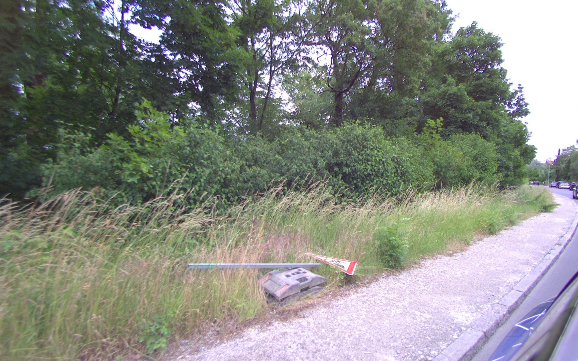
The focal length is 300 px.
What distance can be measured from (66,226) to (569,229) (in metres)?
12.4

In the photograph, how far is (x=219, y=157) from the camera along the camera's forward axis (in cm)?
531

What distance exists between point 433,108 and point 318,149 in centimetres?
1500

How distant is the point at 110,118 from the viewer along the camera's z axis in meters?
8.05

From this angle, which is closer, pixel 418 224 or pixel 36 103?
pixel 418 224

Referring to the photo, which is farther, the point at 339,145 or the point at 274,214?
the point at 339,145

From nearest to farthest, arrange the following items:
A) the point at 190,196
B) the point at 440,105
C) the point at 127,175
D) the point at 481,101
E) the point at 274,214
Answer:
the point at 127,175, the point at 190,196, the point at 274,214, the point at 481,101, the point at 440,105

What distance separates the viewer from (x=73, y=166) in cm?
402

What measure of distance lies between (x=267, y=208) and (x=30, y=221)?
3393 millimetres

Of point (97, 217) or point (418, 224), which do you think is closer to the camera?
point (97, 217)

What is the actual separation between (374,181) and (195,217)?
4353 mm

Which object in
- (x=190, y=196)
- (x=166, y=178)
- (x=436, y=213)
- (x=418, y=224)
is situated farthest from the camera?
(x=436, y=213)

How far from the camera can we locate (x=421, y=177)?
9.16 meters

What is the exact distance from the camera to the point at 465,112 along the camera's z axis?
17312 millimetres

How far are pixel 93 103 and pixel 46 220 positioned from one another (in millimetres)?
6105

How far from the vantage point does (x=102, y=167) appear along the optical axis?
4.38 m

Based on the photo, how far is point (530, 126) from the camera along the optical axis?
31.3 meters

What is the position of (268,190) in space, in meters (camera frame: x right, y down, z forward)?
(-0.32, 0.24, 5.65)

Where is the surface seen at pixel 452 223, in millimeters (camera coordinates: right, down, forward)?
(3731, 989, 6648)

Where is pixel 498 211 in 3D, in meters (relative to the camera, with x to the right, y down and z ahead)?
(6.64, 1.04, 9.29)

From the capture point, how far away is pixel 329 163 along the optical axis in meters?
6.98

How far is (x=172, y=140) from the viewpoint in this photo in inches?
162

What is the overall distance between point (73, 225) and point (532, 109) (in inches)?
1896
